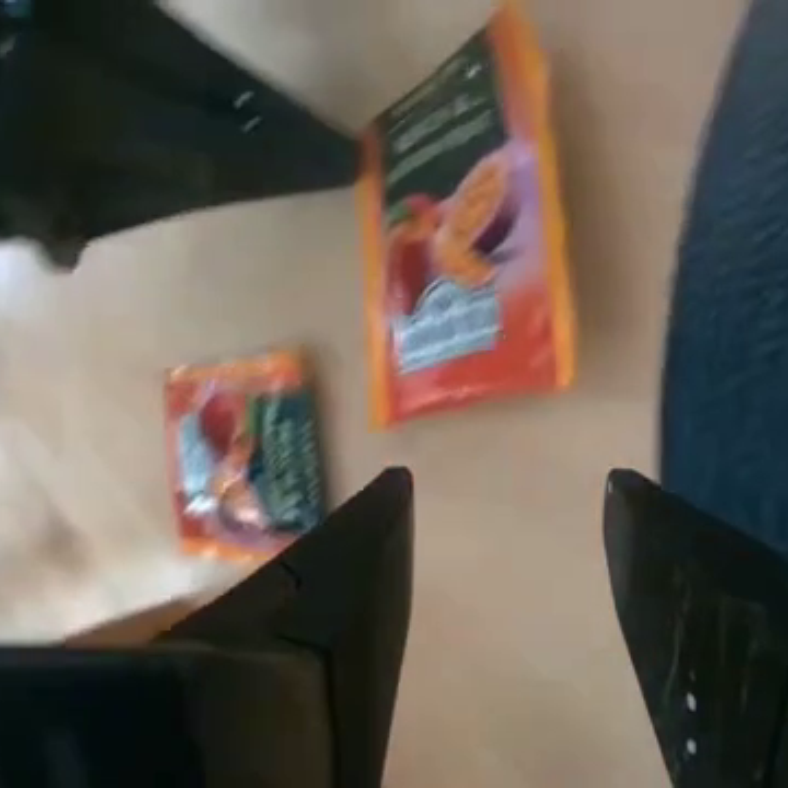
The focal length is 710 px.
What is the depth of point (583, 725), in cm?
15.4
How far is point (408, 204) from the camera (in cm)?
16.9
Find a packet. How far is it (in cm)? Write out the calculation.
Position in the image: (473, 325)
Endpoints: (440, 70), (477, 399)
Apparent span = √((477 - 440)² + (399 - 70)²) = 331 px
Physical span ≈ 7.5 cm
Depth = focal length × physical span / apparent span = 710 × 7.5 / 331 = 16.1 cm
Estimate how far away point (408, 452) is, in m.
0.180
